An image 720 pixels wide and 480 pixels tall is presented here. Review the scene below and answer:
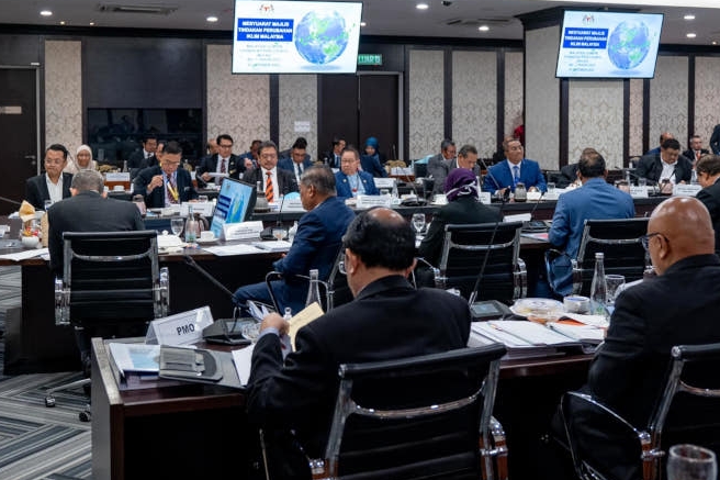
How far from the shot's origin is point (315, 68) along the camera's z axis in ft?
32.9

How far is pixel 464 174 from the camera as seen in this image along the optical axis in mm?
5598

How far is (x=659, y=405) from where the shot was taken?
232 cm

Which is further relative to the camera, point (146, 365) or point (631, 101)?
point (631, 101)

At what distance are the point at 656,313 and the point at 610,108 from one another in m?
9.89

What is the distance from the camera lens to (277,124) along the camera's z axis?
48.4ft

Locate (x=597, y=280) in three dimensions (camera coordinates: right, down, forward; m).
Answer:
(0.84, 0.14, 3.36)

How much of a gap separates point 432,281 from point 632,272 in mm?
1170

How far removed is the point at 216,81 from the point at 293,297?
10.2 metres

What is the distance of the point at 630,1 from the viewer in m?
10.7

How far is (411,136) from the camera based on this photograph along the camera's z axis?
50.4 ft

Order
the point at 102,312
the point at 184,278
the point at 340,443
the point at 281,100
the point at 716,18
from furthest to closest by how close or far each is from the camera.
the point at 281,100 → the point at 716,18 → the point at 184,278 → the point at 102,312 → the point at 340,443

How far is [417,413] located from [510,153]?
23.5ft

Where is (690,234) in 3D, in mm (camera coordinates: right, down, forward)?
(859, -14, 2438)

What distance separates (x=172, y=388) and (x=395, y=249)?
2.23 ft

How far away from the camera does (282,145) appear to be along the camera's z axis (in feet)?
49.0

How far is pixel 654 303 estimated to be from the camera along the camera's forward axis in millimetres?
2321

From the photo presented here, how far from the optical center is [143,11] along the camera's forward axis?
11.7 meters

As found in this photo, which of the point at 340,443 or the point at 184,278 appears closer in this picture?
the point at 340,443

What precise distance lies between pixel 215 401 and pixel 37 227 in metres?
3.85

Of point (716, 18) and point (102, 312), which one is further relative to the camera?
point (716, 18)

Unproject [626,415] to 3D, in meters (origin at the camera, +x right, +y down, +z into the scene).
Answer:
(0.68, 0.45, 2.42)

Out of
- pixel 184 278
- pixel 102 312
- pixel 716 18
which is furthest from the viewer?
pixel 716 18
